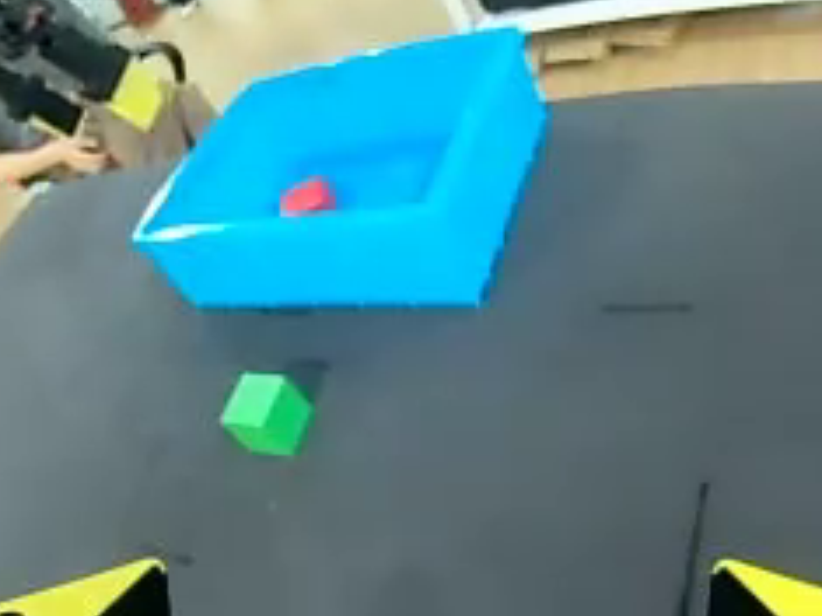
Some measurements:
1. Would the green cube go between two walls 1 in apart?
No.
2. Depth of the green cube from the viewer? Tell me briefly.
About 14.0 in from the camera.
